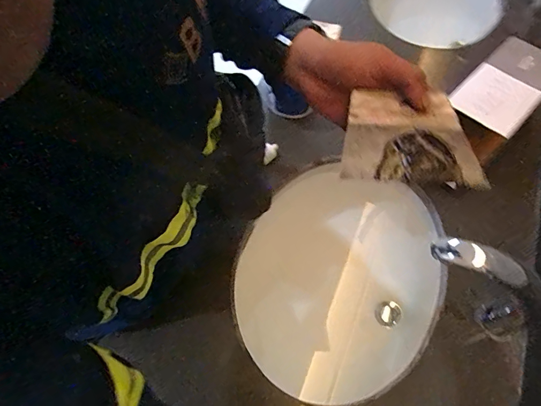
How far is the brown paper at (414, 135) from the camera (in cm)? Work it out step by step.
Edge pixels: (340, 172), (490, 186)
Physical size ≈ 12.4 cm
Size in the image = √((490 - 340)² + (186 - 172)²) = 151 px
Focal length ≈ 380 px
Depth = focal length · physical size / size in the image = 380 · 12.4 / 151 = 31.2 cm
